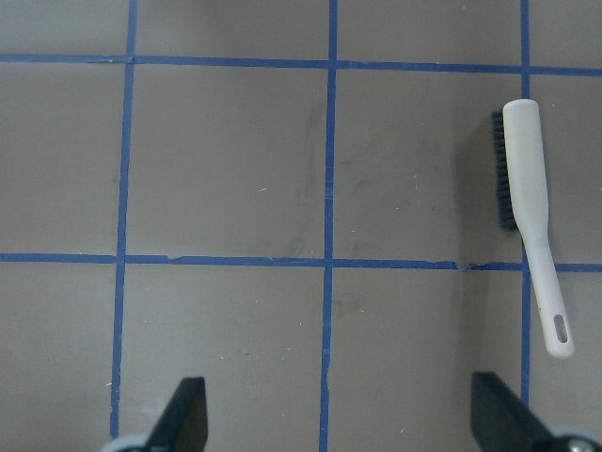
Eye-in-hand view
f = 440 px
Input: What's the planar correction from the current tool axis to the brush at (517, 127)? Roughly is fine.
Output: The gripper should go 22 cm right and 13 cm up.
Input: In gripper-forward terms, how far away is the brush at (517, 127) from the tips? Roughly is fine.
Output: Around 33 cm forward.
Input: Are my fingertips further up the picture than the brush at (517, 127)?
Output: No.
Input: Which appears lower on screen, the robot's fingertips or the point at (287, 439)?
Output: In the picture, the point at (287, 439) appears lower than the robot's fingertips.
